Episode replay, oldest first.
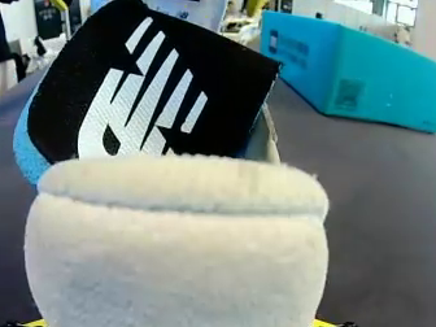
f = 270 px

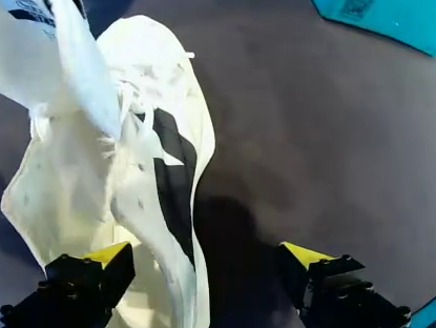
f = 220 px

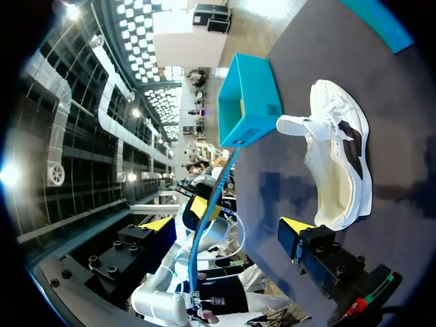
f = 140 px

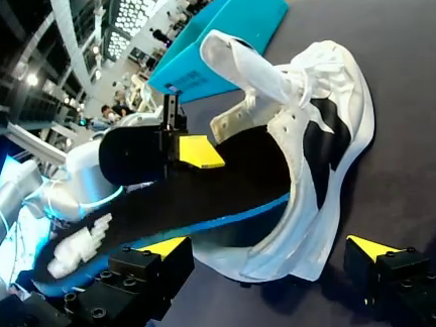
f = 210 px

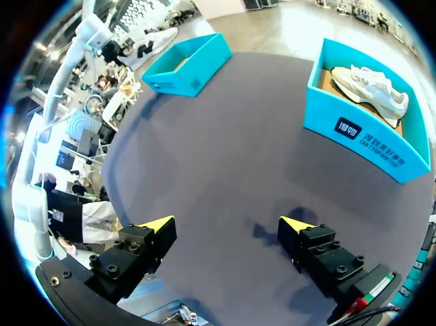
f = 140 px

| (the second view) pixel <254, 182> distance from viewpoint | 18 cm |
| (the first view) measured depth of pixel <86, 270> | 4 cm |
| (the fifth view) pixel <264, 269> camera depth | 26 cm |
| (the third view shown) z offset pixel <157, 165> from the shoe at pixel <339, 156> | 710 cm |
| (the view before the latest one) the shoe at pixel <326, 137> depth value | 16 cm |
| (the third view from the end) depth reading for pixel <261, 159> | 60 cm |
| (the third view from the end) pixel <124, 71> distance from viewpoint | 415 cm |
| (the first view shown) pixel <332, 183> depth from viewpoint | 24 cm |
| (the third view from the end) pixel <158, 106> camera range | 659 cm |
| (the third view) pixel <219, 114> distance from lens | 75 cm |
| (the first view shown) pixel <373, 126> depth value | 38 cm |
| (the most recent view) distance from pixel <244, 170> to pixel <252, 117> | 15 cm |
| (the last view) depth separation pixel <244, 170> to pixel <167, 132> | 15 cm |
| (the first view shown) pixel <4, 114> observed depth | 38 cm |
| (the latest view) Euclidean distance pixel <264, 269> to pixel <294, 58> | 71 cm |
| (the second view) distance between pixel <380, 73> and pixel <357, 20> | 8 cm |
